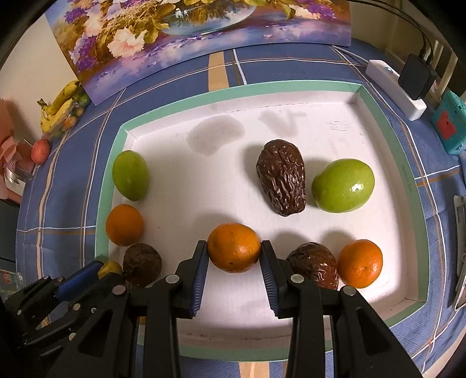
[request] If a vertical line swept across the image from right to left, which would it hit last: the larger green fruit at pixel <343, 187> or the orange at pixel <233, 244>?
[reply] the orange
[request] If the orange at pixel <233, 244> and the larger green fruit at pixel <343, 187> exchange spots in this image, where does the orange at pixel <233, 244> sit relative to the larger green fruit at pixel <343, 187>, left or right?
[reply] right
